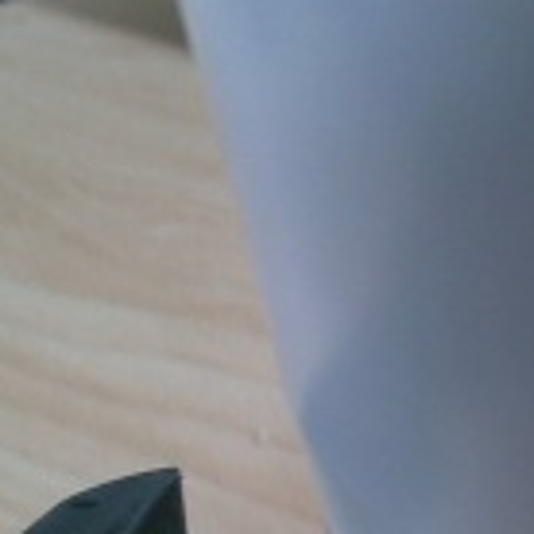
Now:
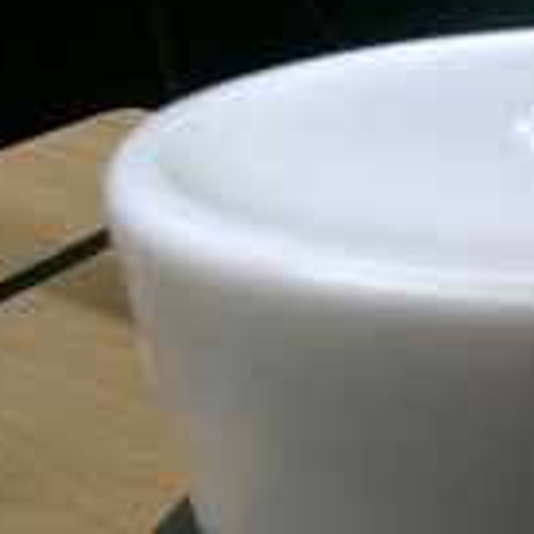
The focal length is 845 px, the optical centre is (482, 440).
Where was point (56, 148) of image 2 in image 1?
out of view
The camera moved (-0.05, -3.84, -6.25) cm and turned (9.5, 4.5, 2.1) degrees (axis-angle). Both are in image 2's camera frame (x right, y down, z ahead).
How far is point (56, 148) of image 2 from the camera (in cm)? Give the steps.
Match in image 1: out of view, so can't triangulate
Estimated depth ≈ 52.9 cm
